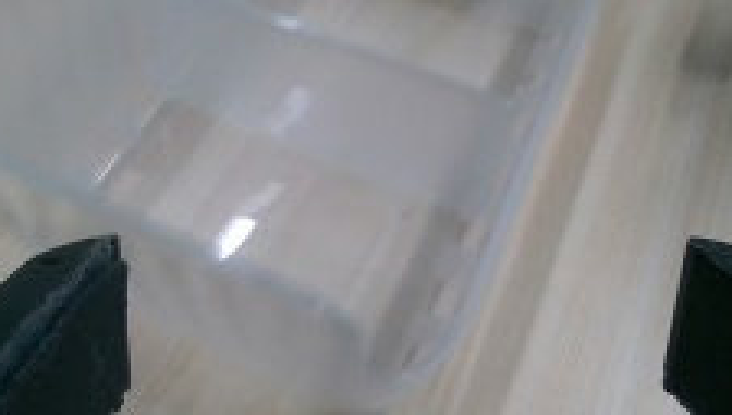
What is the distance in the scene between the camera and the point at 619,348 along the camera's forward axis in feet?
0.749

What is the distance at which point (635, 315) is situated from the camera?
9.27 inches

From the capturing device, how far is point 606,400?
21.8 centimetres

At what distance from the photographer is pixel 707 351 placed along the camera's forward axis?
0.091m

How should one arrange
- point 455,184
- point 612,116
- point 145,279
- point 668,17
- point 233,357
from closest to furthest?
point 145,279 < point 233,357 < point 455,184 < point 612,116 < point 668,17

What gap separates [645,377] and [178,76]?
0.188 m

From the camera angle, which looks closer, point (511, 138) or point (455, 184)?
point (511, 138)

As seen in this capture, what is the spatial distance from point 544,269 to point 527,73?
0.297 ft

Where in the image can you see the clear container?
(50,37)

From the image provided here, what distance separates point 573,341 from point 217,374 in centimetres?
11.3

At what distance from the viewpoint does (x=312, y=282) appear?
23.1 cm

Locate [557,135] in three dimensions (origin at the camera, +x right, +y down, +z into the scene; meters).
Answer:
(0.073, -0.027, 0.277)

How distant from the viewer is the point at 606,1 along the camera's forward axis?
323 mm

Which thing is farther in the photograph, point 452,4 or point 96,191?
point 452,4

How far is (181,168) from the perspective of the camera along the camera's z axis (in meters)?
0.252

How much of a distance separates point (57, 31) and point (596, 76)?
0.676 feet

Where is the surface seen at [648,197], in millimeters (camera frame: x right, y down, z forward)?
(103, -3, 264)

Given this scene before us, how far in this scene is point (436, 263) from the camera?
239mm
